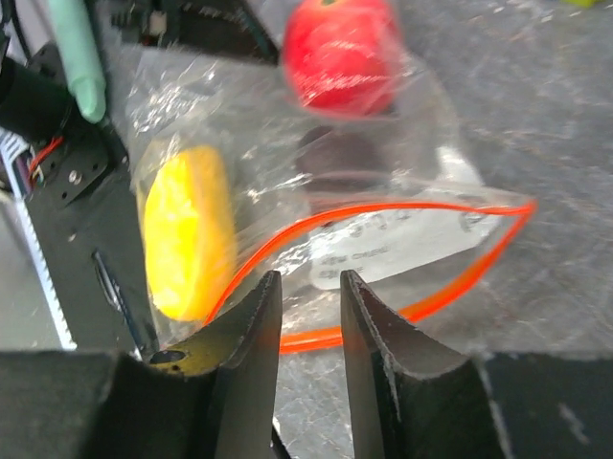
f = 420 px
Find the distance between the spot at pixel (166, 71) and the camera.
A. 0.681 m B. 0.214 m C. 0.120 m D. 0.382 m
D
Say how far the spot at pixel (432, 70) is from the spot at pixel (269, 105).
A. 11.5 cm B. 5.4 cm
A
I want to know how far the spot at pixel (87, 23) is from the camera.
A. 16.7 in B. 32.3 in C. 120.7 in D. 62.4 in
A
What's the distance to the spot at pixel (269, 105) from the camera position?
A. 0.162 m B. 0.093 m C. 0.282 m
C
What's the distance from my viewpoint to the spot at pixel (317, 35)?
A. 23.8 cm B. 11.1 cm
A
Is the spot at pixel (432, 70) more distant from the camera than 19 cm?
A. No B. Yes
B
